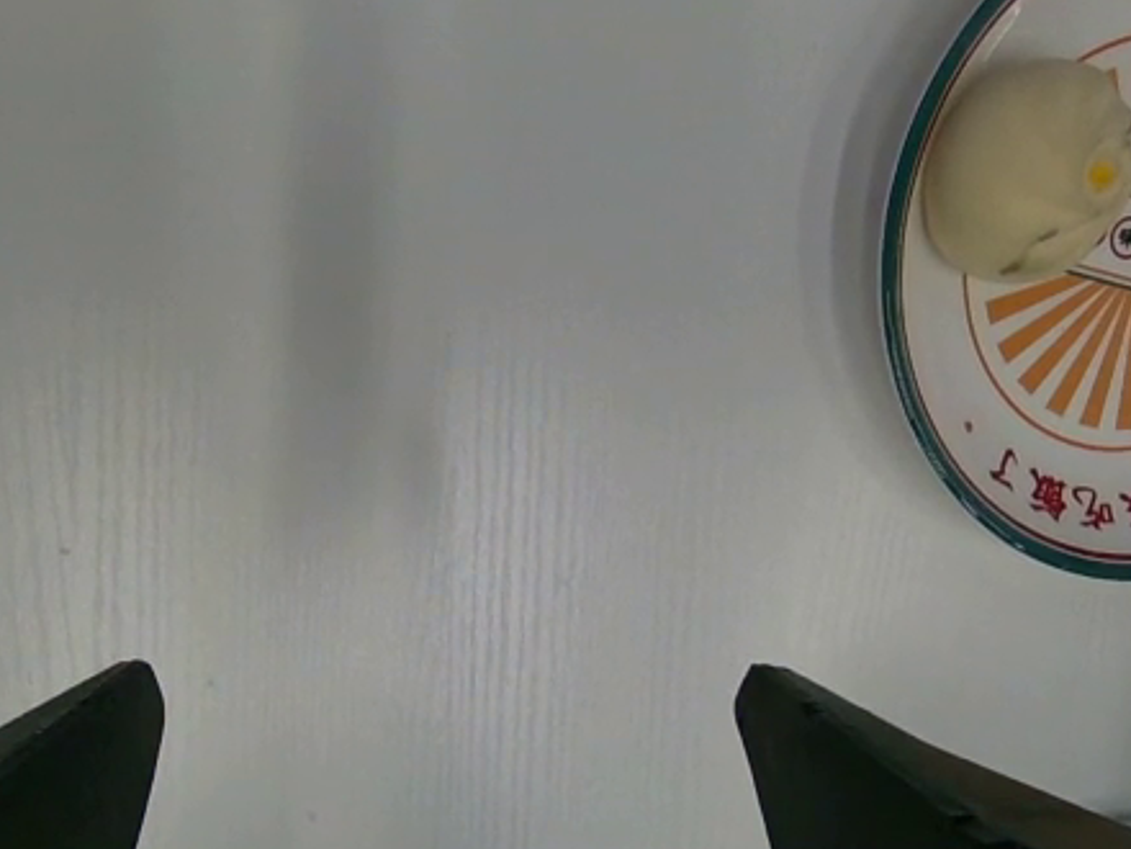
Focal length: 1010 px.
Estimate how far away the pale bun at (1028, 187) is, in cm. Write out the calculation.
Physical span ≈ 5.7 cm
Edges: (1028, 60), (1028, 281)
Span in pixels = 281 − 60 = 221 px
Distance = focal length × physical span ÷ span in pixels = 1010 × 5.7 ÷ 221 = 26.0 cm
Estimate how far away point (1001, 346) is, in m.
0.309
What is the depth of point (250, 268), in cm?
27.5
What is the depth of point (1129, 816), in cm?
36.3
